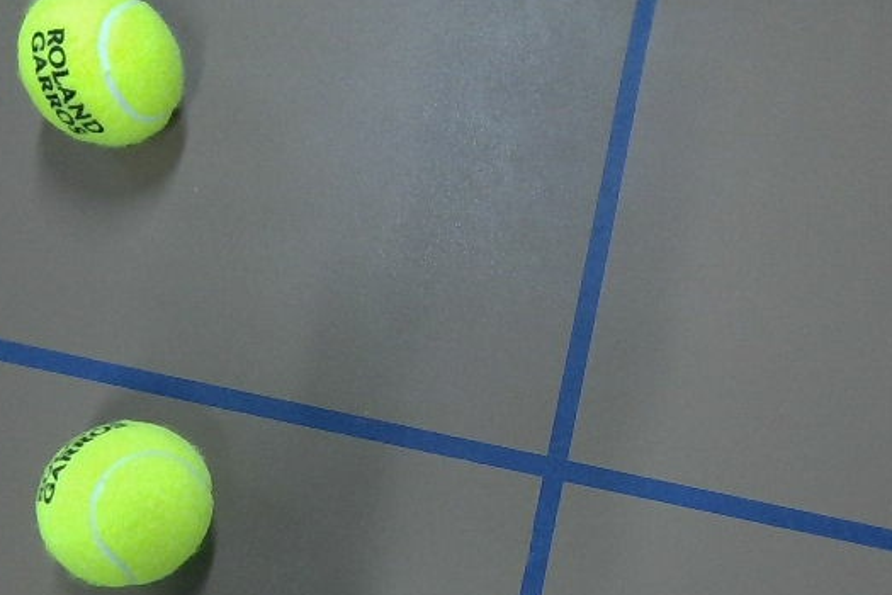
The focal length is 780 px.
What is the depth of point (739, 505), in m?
0.374
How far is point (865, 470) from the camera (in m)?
0.379
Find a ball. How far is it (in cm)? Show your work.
Location: (124, 500)
Endpoints: (124, 420), (124, 585)
Size in pixels = 585 - 420 = 165 px
Real size ≈ 6.6 cm
Distance from the camera = focal length × real size / size in pixels = 780 × 6.6 / 165 = 31.2 cm
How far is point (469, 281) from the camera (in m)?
0.383
